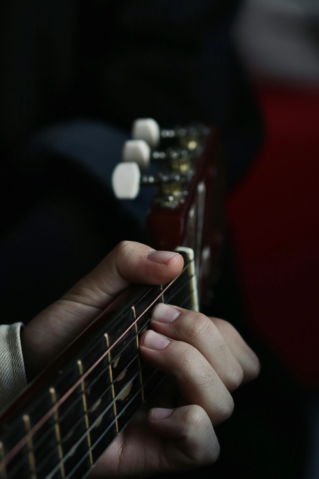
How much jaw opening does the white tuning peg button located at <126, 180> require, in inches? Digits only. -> 0.7
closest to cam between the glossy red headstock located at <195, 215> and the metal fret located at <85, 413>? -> metal fret
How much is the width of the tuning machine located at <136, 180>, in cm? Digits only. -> 1.7
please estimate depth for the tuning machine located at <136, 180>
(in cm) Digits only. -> 43.4
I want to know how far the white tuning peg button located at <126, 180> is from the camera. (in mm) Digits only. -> 436
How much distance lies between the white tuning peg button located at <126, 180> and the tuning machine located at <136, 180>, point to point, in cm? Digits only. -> 0.7
